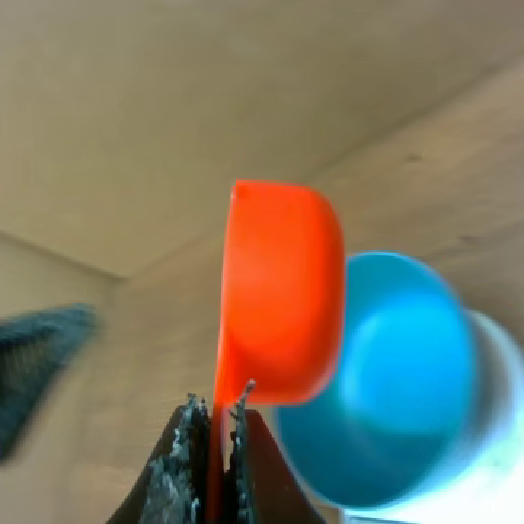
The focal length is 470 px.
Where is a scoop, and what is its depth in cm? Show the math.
Location: (283, 253)
Edge pixels: (219, 350), (337, 359)
Size in pixels = √((337 − 219)² + (359 − 350)²) = 118 px
Actual size ≈ 2.7 cm
Distance from the camera = focal length × actual size / size in pixels = 470 × 2.7 / 118 = 10.8 cm
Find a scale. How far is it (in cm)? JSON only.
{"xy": [495, 492], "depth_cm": 29.0}
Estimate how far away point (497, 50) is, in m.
0.405
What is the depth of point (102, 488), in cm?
78.4
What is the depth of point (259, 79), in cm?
46.3
